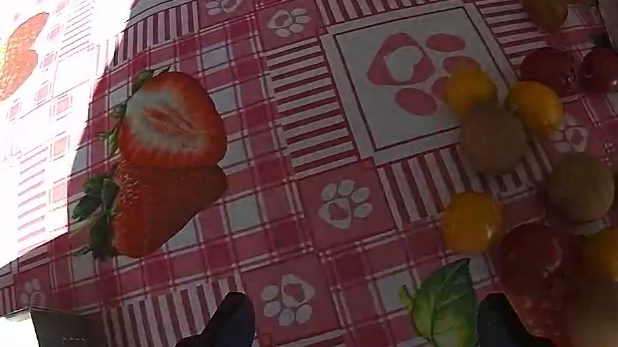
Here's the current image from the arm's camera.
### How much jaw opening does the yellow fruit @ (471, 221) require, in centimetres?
roughly 2.1 cm

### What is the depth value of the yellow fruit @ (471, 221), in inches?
roughly 5.0 in

